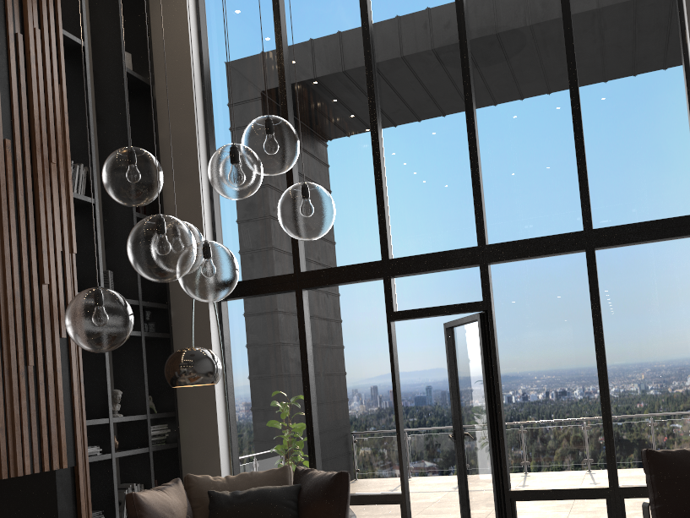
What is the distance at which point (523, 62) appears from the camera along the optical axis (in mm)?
6475

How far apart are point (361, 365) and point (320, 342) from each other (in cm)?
46

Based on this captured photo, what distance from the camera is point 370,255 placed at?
673 centimetres

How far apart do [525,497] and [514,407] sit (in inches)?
29.1

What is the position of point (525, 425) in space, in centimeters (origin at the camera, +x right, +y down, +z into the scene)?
(151, 138, 602)

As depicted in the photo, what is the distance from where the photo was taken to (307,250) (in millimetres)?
6964

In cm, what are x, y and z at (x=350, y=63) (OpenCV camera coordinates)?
(6, -177, 706)

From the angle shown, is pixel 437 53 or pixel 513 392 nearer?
pixel 513 392

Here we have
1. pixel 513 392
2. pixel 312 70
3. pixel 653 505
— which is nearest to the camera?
pixel 653 505

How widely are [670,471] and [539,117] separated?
3.22 metres

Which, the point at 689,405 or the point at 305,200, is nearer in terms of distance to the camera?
the point at 305,200

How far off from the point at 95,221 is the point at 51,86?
3.62 feet

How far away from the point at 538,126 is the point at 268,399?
3407 millimetres

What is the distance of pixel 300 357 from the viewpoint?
6.84 meters

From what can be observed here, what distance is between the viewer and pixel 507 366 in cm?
615

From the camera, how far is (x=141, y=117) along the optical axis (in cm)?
746

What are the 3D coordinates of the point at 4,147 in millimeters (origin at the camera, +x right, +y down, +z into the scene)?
(-2363, -762, 5299)

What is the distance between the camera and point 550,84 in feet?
20.9

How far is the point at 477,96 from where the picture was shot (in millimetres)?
6577

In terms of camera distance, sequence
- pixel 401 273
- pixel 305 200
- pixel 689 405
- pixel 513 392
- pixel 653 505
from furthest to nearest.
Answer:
pixel 401 273, pixel 513 392, pixel 689 405, pixel 653 505, pixel 305 200

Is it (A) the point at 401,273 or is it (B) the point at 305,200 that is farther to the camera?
(A) the point at 401,273

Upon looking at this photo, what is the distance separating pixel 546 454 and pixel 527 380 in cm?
62

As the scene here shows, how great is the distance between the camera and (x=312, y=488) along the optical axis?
186 inches
